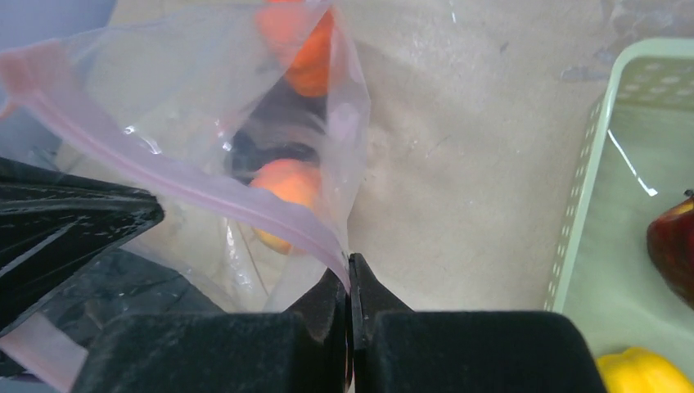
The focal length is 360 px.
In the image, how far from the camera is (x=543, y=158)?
29.1 cm

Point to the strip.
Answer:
[188,188]

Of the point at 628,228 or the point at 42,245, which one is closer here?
the point at 42,245

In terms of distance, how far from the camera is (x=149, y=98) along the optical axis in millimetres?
562

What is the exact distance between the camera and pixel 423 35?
327 mm

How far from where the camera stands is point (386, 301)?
0.296 ft

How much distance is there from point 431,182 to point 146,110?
0.48m

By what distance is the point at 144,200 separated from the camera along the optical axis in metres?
0.16

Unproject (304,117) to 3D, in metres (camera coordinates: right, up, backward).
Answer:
(-0.066, 0.113, -0.478)

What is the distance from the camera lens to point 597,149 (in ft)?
0.68

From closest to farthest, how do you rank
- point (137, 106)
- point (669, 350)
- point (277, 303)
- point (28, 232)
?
point (28, 232) < point (669, 350) < point (277, 303) < point (137, 106)

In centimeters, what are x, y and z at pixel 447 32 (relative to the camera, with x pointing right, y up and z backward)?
(8.5, 15.3, -31.9)

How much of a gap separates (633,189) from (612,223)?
2.9cm

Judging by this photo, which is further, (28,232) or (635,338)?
(635,338)

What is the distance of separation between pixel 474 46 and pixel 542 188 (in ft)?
0.45

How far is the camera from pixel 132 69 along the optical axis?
0.57 m

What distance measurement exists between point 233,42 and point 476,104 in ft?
1.27

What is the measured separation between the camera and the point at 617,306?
270 millimetres
